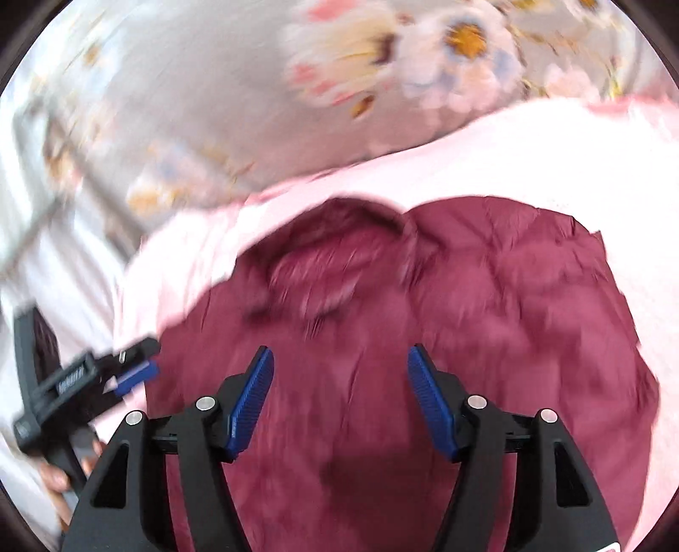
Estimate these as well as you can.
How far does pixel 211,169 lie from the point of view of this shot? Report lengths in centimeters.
That's 46.4 centimetres.

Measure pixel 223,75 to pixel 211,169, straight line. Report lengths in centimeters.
Best guess: 22.6 centimetres.

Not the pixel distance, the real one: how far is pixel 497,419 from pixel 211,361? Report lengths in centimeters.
About 29.1 centimetres.

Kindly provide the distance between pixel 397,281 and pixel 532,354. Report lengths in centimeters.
Around 11.7 centimetres, point to point.

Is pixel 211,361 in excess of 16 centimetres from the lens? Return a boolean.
True

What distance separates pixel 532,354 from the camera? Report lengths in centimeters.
It's about 12.5 centimetres away.

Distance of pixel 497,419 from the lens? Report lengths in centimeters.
Its depth is about 6.2 centimetres.

